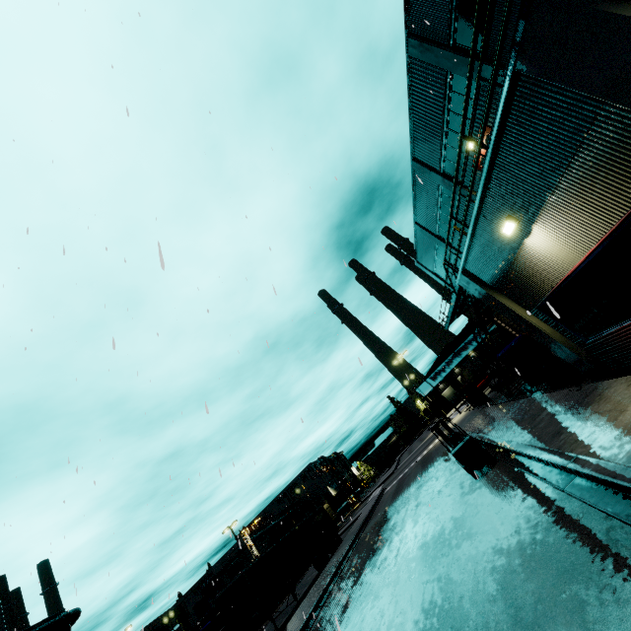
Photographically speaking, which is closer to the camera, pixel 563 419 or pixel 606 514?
pixel 606 514

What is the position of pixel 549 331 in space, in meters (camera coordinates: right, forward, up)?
(7.15, 9.63, -0.50)

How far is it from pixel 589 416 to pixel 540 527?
3122 millimetres

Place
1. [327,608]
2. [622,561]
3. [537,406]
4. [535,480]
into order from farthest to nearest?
[327,608] → [537,406] → [535,480] → [622,561]

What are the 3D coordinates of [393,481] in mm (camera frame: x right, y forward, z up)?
(10163, 40906, -21540)

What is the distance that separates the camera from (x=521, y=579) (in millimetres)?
5145

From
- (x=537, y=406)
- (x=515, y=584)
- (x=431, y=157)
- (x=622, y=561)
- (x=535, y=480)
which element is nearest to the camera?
(x=622, y=561)

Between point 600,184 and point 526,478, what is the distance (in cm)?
708

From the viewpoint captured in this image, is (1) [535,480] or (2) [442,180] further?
(2) [442,180]

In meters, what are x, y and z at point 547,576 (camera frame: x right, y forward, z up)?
(3.47, 4.71, -3.89)

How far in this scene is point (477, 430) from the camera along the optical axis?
18.6 m

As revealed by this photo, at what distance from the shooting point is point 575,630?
3646 mm

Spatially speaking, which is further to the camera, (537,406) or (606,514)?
(537,406)

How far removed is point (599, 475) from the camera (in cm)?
509

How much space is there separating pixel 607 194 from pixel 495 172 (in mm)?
2073

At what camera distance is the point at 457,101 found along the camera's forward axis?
53.4ft

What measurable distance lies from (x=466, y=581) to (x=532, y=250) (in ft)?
24.4

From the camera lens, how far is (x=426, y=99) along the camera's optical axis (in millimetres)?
17609

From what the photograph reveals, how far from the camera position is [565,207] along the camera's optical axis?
604cm

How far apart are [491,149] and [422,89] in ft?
48.7

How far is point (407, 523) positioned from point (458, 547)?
8063 mm

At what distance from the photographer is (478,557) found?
22.5 ft

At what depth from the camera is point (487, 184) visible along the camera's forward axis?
702 centimetres
